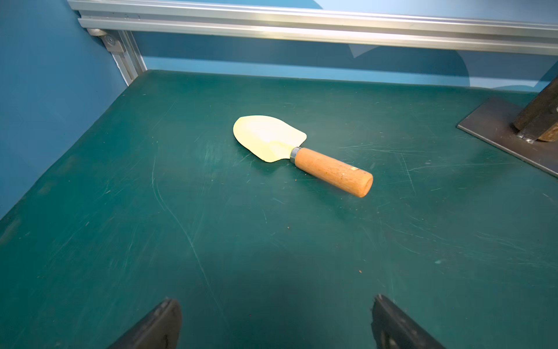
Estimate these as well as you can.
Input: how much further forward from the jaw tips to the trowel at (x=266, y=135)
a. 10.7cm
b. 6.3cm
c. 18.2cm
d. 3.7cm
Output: c.
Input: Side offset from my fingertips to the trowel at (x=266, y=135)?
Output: 1.2cm to the left.
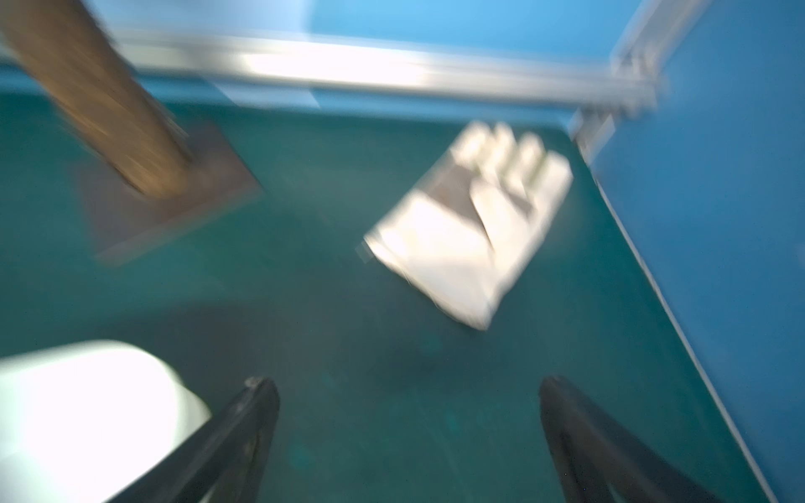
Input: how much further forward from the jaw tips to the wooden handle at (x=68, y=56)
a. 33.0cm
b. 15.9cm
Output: b.
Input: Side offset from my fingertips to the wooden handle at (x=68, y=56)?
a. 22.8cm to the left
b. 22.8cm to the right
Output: a.
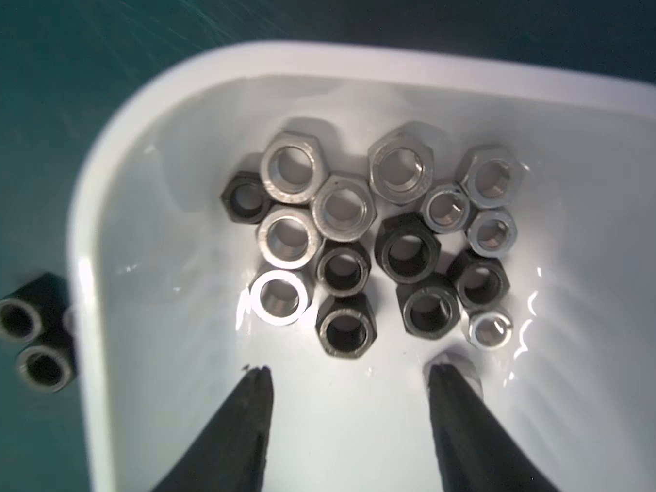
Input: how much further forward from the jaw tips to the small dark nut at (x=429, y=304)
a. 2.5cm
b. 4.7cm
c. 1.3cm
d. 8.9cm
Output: b.
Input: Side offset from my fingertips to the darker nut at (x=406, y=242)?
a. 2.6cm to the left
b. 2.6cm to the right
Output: b.
